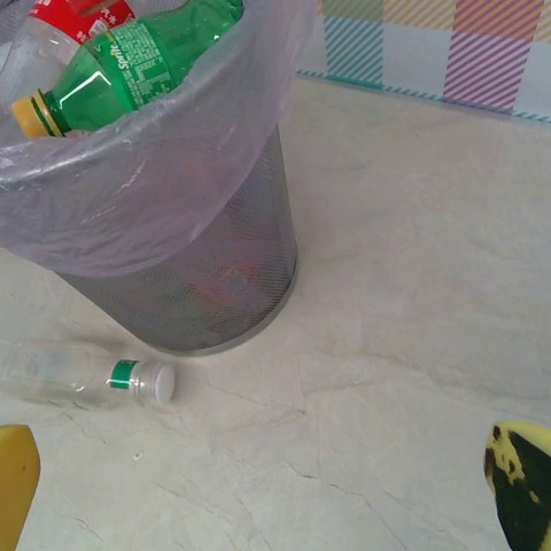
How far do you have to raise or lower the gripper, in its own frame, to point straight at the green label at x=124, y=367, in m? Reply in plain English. It's 0.187 m down in the gripper's frame.
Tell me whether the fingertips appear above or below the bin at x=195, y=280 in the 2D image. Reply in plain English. In the 2D image, the fingertips are below the bin at x=195, y=280.
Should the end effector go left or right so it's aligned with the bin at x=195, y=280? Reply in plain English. Left, as far as I can tell.
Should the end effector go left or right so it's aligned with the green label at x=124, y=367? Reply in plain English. Left, as far as I can tell.
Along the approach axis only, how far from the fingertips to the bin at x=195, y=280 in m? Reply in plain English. 0.238 m from the fingertips.
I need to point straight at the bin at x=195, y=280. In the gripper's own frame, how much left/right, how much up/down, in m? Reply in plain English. Shift 0.046 m left and 0.081 m down.
